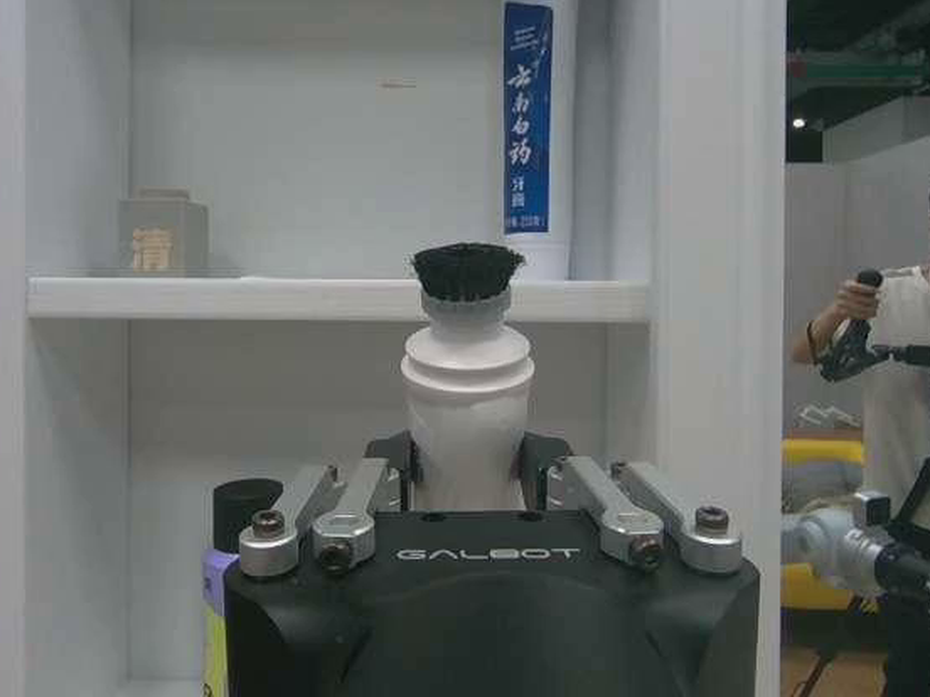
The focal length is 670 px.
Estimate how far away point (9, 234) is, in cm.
27.5
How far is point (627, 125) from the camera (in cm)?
30.0
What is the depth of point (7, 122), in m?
0.275
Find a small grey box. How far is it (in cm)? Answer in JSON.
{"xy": [160, 234], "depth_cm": 31.6}
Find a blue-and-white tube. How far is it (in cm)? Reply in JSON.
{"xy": [536, 74], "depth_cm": 32.9}
